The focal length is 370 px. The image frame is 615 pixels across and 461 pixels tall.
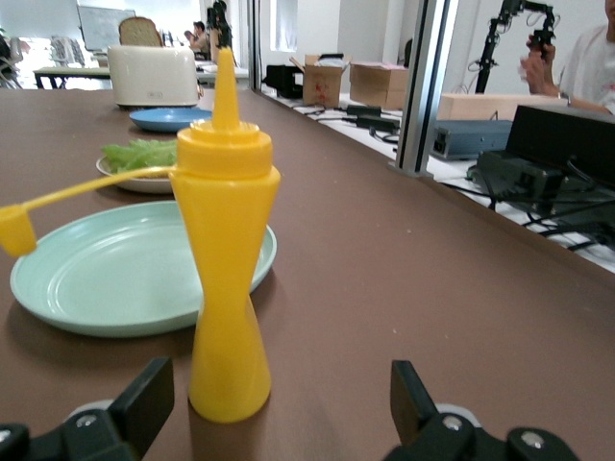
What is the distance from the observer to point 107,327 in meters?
0.21

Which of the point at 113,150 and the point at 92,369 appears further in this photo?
the point at 113,150

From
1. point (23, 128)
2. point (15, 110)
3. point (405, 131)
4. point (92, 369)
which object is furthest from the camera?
point (15, 110)

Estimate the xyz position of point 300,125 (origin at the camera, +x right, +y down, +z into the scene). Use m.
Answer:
(-0.025, -0.272, 0.947)

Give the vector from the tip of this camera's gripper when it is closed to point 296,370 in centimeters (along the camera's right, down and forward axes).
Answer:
(0.3, 2.5, 6.5)

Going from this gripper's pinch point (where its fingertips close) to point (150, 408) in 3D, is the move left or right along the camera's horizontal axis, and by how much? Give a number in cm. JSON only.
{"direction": "left", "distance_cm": 4.5}

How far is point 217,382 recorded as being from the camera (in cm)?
17.9

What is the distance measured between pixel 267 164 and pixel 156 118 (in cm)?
84.2

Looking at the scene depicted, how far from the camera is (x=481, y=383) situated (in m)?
0.23

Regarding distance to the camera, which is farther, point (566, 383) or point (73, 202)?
point (73, 202)

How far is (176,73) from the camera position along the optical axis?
3.349ft

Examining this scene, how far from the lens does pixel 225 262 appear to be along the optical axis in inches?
5.85

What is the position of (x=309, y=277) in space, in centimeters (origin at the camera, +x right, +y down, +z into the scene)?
(0.0, 3.9, 32.4)

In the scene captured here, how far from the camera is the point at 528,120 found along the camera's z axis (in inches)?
21.11

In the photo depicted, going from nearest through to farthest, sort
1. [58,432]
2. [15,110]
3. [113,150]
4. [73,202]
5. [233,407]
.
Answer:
[58,432]
[233,407]
[73,202]
[113,150]
[15,110]

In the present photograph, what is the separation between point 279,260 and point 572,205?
0.37m

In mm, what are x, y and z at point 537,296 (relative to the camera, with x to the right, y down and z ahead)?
(196, 55, 317)

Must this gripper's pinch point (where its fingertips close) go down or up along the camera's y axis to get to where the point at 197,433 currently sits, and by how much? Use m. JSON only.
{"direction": "down", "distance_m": 0.043}

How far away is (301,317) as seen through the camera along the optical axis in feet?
0.90

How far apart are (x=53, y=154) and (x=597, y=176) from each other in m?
0.80

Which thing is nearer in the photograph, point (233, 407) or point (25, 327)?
point (233, 407)

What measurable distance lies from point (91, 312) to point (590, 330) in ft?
1.20

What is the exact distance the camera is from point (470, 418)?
0.354 feet

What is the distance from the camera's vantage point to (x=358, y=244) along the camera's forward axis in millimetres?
386

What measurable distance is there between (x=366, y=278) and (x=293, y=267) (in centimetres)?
6.6

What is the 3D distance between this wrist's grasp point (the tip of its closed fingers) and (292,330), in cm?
9.8

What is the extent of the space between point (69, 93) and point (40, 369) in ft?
4.48
